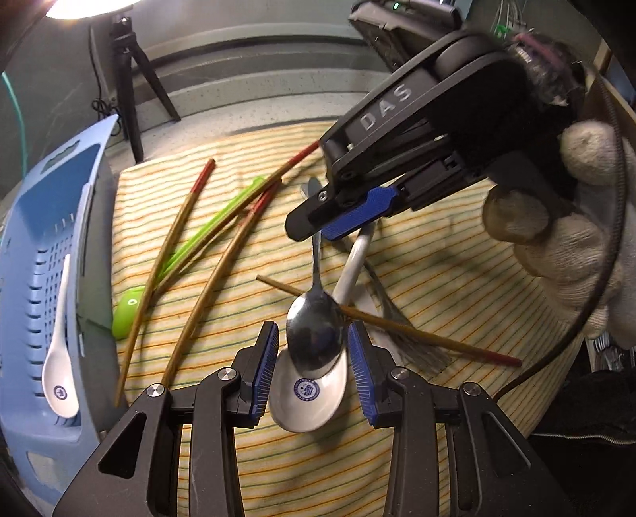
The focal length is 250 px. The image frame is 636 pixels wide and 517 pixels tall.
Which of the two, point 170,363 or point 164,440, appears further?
point 170,363

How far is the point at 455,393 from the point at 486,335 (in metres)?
0.125

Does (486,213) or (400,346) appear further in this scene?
(400,346)

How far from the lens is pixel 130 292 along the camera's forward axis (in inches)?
5.53

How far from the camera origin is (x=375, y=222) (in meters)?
0.166

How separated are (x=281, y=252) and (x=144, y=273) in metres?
0.107

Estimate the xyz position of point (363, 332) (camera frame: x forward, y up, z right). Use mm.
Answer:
(108, -31, 23)

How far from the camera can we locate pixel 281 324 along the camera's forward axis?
15.0cm

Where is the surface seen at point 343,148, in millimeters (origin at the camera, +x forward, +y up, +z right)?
(82, 42, 11)

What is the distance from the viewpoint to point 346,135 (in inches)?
3.09

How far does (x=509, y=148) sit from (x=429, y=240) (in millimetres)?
126

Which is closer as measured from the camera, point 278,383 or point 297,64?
point 278,383

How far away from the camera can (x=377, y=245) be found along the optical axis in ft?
0.603

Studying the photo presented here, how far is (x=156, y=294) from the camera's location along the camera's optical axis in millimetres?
144

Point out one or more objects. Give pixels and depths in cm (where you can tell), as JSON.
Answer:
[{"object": "white ceramic spoon", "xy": [59, 358]}, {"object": "blue perforated basket", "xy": [28, 254]}, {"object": "green plastic spoon", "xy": [127, 313], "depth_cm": 13.1}, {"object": "stainless steel spoon", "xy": [313, 334], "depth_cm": 12.3}, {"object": "striped cloth", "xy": [278, 477]}]

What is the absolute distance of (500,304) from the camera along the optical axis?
0.549ft

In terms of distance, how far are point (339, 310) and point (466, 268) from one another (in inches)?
5.03

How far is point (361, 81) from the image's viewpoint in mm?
366
